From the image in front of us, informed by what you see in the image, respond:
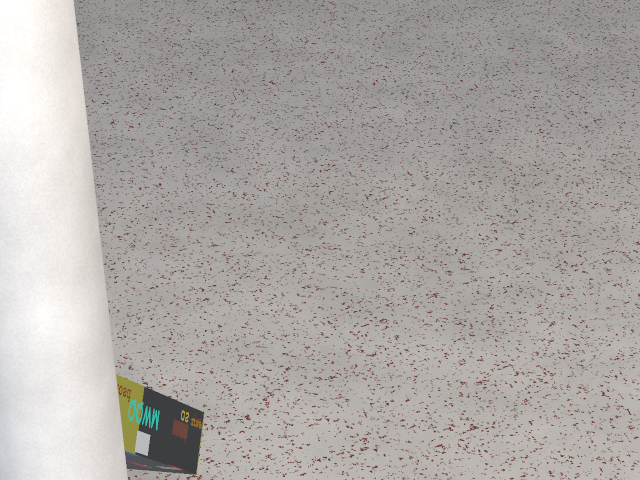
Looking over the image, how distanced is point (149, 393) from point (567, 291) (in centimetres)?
44.7

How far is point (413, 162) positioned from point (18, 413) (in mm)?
955

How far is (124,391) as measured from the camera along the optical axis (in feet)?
3.118

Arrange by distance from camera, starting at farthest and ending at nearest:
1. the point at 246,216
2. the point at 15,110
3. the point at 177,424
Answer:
the point at 246,216 → the point at 177,424 → the point at 15,110

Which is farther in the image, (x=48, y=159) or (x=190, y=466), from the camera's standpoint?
(x=190, y=466)

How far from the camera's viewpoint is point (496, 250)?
137.9cm

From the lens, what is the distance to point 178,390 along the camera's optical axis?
1.176m

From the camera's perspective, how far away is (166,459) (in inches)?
39.80

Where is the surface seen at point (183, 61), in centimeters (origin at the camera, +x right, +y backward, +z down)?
(-13.5, -171.2, -17.6)

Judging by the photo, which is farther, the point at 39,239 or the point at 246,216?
the point at 246,216

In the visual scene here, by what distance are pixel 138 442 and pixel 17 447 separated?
37.3 cm

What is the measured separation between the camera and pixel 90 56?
1713 millimetres

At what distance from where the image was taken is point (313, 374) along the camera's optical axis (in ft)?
3.942

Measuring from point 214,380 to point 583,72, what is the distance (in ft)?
2.262

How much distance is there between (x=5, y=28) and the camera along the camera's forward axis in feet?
1.761

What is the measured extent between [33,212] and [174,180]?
2.978 feet

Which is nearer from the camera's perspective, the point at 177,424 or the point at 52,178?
the point at 52,178

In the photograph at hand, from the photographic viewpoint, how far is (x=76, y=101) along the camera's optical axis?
563 millimetres

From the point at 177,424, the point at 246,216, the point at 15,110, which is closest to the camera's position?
the point at 15,110

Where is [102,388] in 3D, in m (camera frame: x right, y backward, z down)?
(-0.075, -0.601, 0.052)

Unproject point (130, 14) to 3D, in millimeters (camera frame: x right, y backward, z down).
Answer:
(-199, -1824, -237)

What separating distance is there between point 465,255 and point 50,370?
0.811 meters

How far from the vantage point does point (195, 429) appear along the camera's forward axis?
1.053 metres
